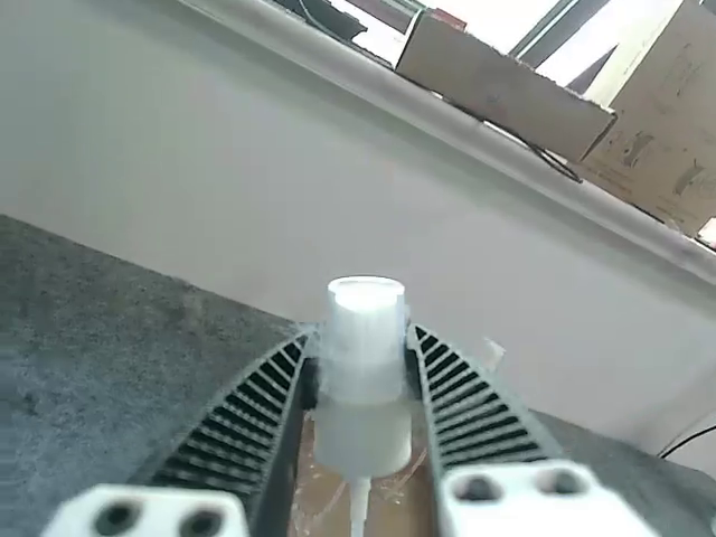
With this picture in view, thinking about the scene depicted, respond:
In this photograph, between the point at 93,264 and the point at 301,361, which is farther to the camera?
the point at 93,264

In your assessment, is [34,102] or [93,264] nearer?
[34,102]

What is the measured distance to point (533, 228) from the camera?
0.499m

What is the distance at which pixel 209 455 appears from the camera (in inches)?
3.49

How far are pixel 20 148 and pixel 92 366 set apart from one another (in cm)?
20.8

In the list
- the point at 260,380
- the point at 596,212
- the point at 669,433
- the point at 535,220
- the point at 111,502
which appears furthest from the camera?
the point at 669,433

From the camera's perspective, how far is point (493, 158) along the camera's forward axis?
415mm

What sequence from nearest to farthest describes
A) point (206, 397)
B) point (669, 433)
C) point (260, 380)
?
point (260, 380), point (206, 397), point (669, 433)

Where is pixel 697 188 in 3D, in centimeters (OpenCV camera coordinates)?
(33.8, -7.9, 50.2)

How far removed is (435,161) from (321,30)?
15.2 cm

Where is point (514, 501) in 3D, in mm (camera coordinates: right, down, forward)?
(23, 33, 73)

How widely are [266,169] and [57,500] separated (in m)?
0.294

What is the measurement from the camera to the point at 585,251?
516 millimetres

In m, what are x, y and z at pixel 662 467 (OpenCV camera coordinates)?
(0.403, 0.260, 0.665)

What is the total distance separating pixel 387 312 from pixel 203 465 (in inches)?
2.03

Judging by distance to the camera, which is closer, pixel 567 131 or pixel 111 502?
pixel 111 502

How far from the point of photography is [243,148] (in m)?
0.444

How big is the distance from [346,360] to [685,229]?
52.9 cm

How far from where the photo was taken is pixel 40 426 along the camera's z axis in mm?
298

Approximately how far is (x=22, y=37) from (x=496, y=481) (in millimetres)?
469

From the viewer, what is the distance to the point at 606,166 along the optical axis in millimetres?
488

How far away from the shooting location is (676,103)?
46.7 cm

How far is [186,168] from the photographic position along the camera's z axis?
44.8 centimetres
